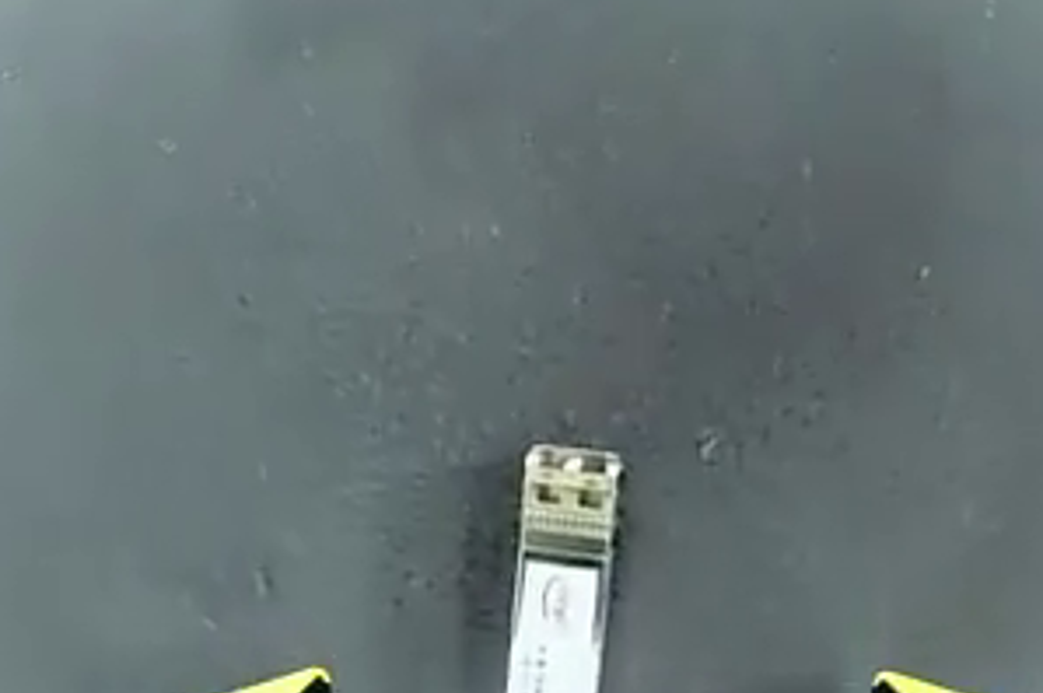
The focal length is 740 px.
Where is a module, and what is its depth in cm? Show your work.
Location: (554, 666)
Endpoints: (514, 617), (608, 624)
Size in the image = √((608 - 514)² + (624 - 617)²) = 94 px
Actual size ≈ 1.4 cm
Distance from the camera = focal length × actual size / size in the image = 740 × 1.4 / 94 = 11.0 cm
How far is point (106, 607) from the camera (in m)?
0.122
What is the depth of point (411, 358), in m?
0.119
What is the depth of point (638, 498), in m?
0.115
